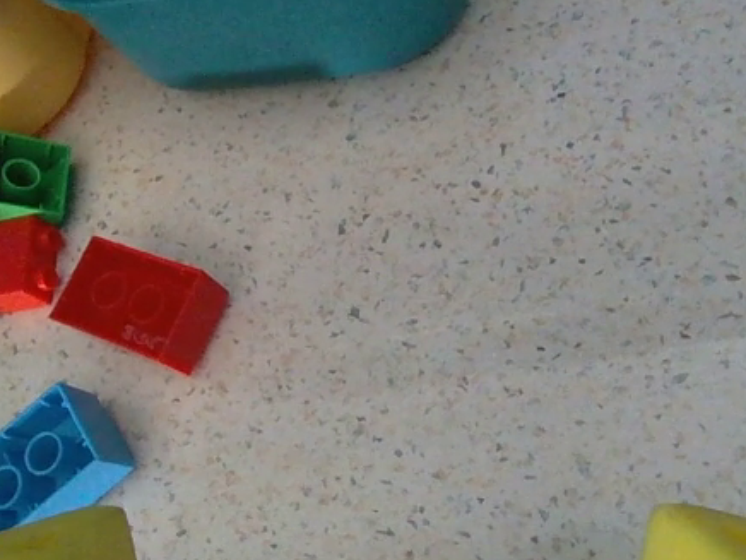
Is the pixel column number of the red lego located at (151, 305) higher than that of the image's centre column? no
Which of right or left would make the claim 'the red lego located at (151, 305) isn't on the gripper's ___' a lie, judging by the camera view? left
